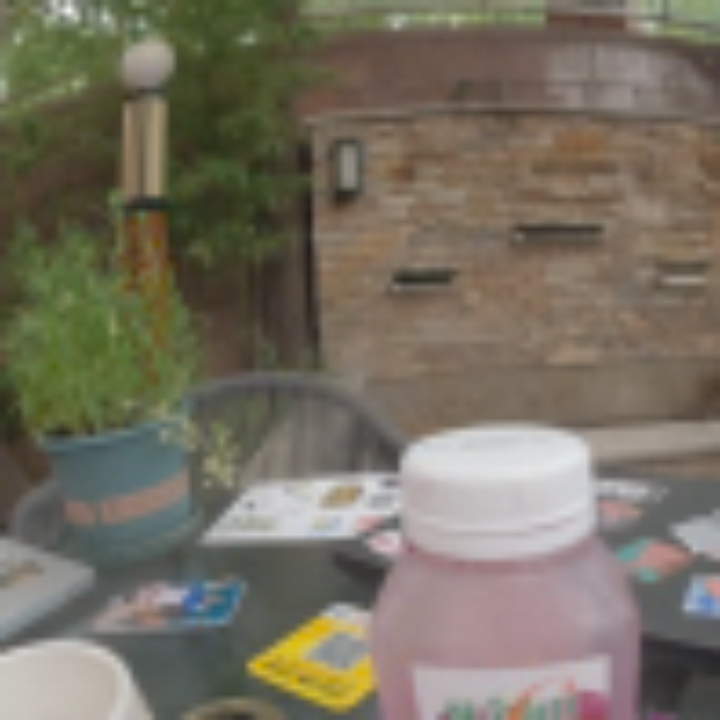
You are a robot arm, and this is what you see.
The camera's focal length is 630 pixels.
Question: Camera-to-pixel (192, 512) range, in metres?
Answer: 0.568 meters

Question: Check the photo: how much farther is pixel (694, 701) than pixel (490, 621), in metres?
Answer: 0.121 meters

Question: Estimate the camera's range to pixel (709, 650). Use metres.
Answer: 0.243 meters

